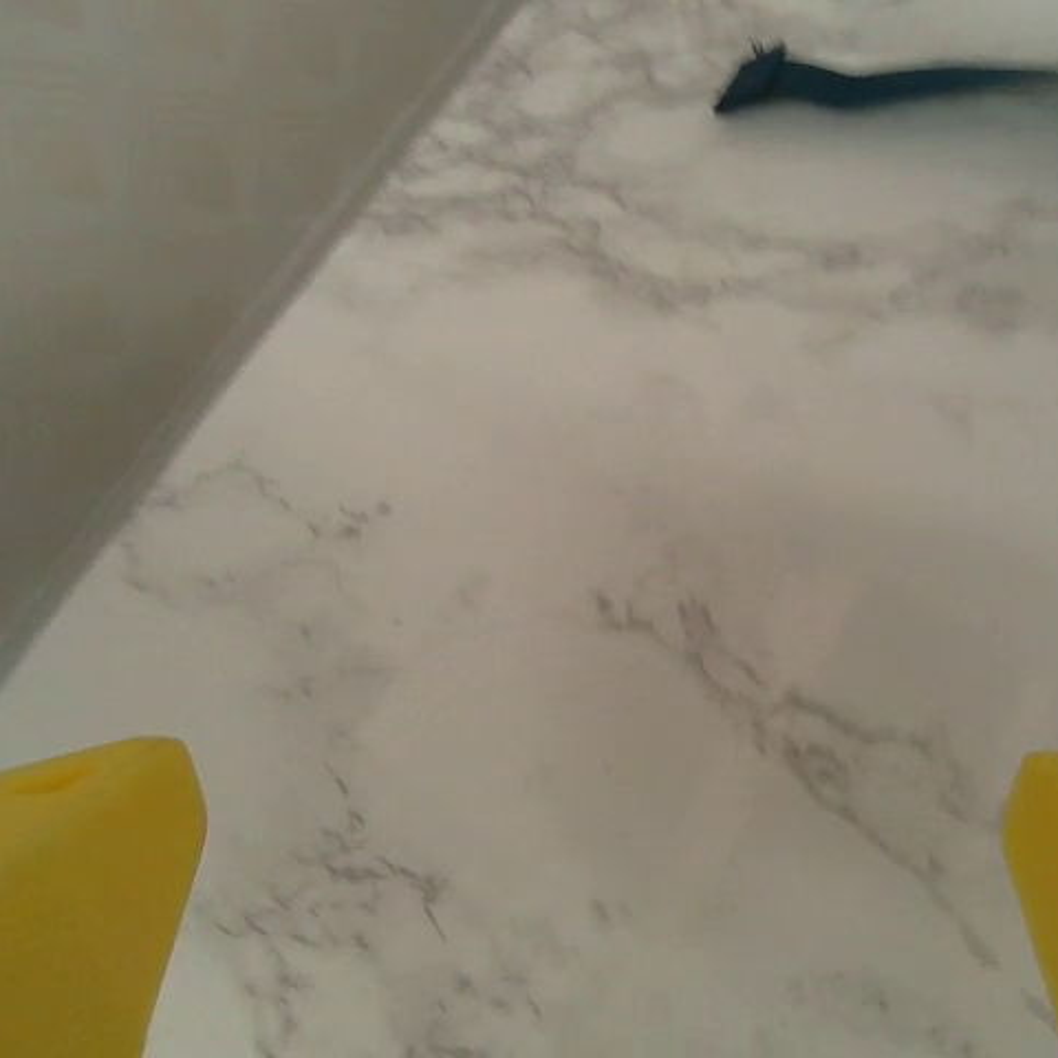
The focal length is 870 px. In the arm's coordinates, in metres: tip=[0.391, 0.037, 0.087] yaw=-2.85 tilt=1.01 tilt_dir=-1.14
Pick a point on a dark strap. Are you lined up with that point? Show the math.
Dark strap: pixel (929, 84)
Where the gripper would land, going straight down: (700, 925)
Error right in the image ≈ 0.074 m
Error up in the image ≈ 0.193 m
Image right, in the arm's axes = (cos(yaw), sin(yaw)) = (cos(-2.85), sin(-2.85)) = (-0.958, -0.287)
Image up, in the arm's axes = (-sin(yaw), cos(yaw)) = (0.287, -0.958)
Move = error right · image right + error up · image up = 0.074 · (-0.958, -0.287) + 0.193 · (0.287, -0.958) = (-0.016, -0.206) m
New position = tip + move = (0.391, 0.037) + (-0.016, -0.206) = (0.375, -0.169) m
Distance to move = √((-0.016)² + (-0.206)²) = 0.207 m
Lined up (within 0.02 m)? 0.207 ≥ 0.02, so no
